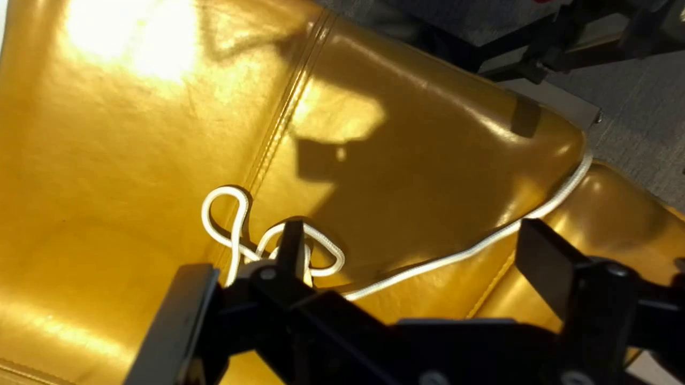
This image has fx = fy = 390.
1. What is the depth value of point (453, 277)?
Around 0.328 m.
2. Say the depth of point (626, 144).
Around 1.047 m.
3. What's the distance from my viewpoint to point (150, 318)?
Around 0.358 m.
